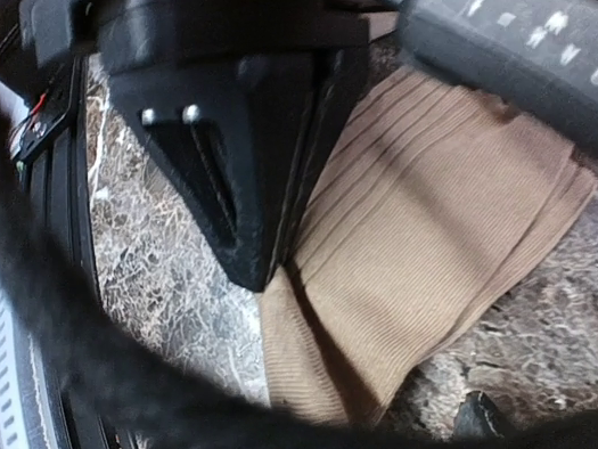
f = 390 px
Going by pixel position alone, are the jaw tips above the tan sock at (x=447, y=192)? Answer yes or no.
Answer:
no
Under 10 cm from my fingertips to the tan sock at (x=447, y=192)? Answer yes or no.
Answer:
yes
